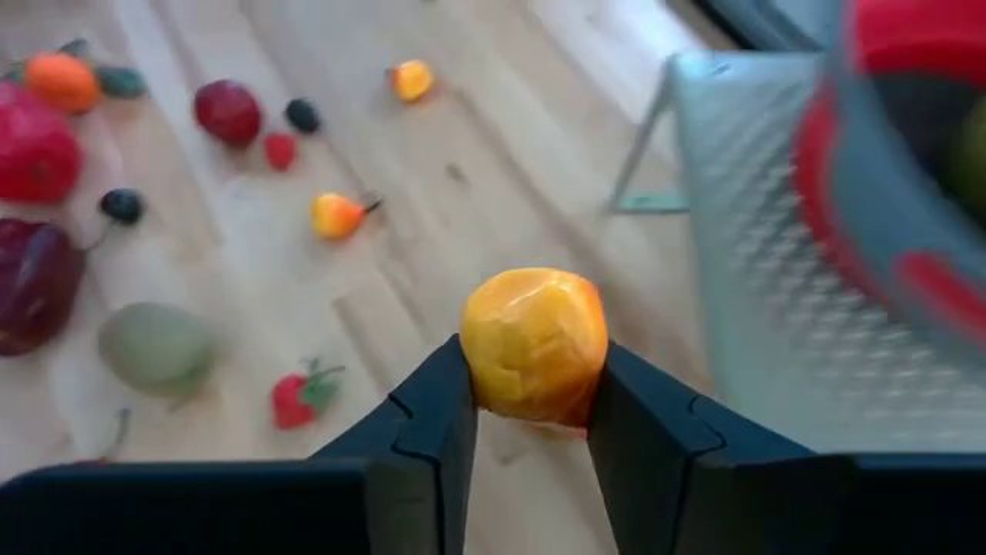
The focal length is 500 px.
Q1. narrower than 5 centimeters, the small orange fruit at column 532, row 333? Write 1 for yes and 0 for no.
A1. 1

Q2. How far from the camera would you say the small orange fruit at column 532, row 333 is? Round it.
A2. 9 centimeters

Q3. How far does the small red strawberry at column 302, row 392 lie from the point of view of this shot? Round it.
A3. 30 centimeters

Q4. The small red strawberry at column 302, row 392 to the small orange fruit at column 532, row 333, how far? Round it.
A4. 25 centimeters

